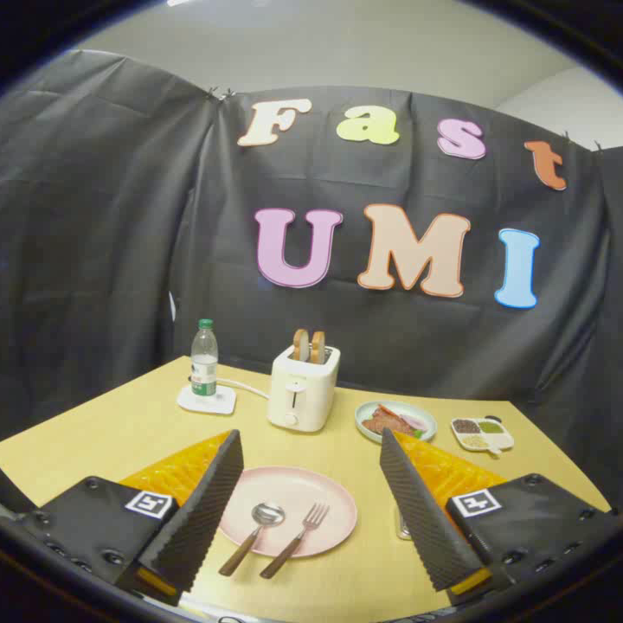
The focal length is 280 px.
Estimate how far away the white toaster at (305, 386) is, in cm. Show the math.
True size: about 12.8 cm
Opposite edges: (271, 381), (333, 391)
Size in the image = sqrt((333 - 271)^2 + (391 - 381)^2) = 63 px
Depth = focal length * true size / size in the image = 280 * 12.8 / 63 = 56.9 cm
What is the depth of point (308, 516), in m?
0.319
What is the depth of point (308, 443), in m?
0.528
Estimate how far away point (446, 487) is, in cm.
8.2
